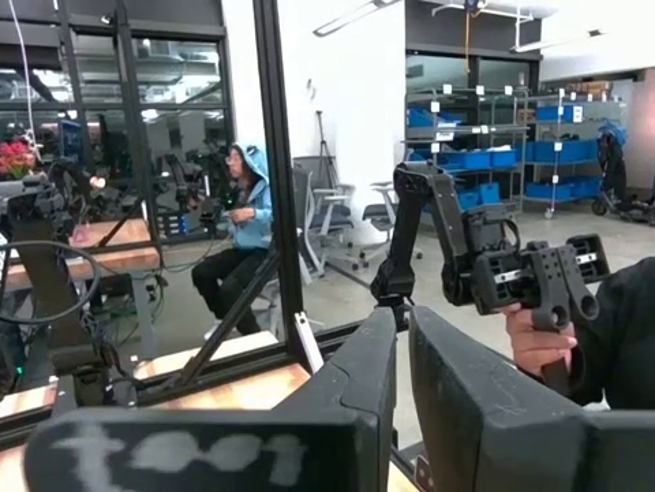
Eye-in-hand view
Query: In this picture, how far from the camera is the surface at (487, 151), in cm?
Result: It's 496.2 cm away.
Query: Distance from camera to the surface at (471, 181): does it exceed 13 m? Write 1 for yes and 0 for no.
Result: 0
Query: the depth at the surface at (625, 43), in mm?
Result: About 4450 mm from the camera.
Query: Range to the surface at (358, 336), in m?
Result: Approximately 0.087 m.
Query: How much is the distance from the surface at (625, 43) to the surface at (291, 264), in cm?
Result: It comes to 532.7 cm.
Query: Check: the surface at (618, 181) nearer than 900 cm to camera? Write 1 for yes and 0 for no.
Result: 1
